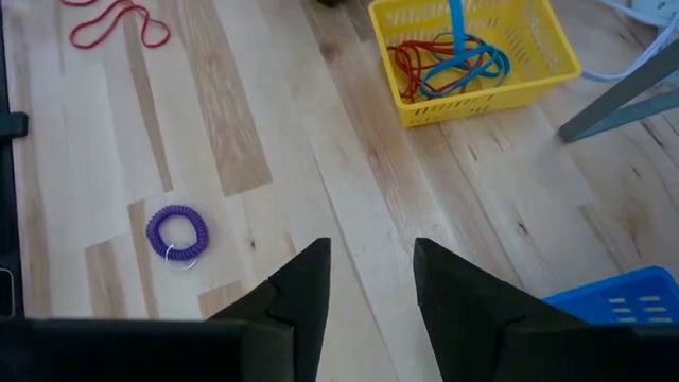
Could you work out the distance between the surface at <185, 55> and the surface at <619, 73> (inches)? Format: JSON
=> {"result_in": 17.4}
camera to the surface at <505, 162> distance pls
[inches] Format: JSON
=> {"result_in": 12.4}
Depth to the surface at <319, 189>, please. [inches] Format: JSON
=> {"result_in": 12.3}
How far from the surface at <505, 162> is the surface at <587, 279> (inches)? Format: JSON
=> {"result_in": 4.6}
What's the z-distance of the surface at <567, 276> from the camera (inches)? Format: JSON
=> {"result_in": 11.1}
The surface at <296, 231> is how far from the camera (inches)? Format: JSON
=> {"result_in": 11.9}
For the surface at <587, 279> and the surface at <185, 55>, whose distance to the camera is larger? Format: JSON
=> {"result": "surface at <185, 55>"}
